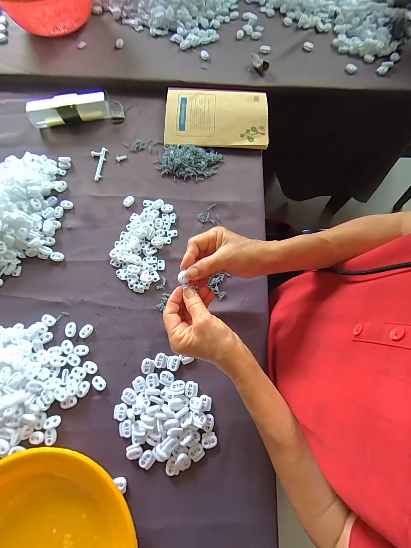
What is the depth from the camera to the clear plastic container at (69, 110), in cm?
46.5
